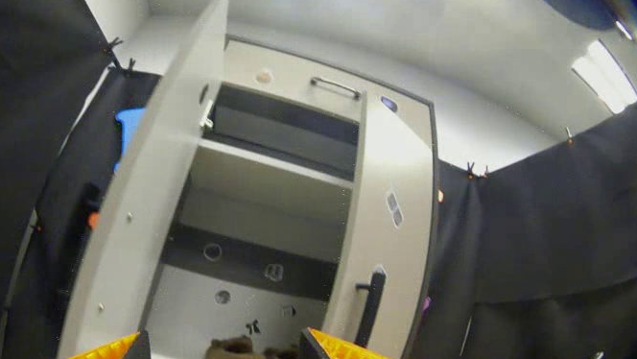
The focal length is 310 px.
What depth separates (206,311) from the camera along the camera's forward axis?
0.649 metres

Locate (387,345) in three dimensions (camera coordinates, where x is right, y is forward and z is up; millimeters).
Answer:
(135, 437, -300)

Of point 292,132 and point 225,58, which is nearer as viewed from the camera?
point 225,58

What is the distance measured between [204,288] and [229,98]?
0.515m

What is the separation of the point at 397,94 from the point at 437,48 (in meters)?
2.151

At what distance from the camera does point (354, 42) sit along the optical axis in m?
2.479

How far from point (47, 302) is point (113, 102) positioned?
0.961m

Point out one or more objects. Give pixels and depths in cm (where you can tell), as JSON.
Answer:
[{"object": "handle", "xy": [335, 86], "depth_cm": 66.4}, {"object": "shoe cabinet", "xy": [277, 137]}]

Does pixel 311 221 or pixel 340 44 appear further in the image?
pixel 340 44

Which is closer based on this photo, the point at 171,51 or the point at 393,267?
the point at 393,267

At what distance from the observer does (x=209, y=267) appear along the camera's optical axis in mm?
690

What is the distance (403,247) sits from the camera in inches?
20.05

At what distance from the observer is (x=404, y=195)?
54.8 cm

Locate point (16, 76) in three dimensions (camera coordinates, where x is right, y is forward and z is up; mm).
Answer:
(-847, 530, 393)

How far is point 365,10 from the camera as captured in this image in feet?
6.892

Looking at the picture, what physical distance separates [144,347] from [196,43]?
32.8 centimetres

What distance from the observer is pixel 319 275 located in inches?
31.04

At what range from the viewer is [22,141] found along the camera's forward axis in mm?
624
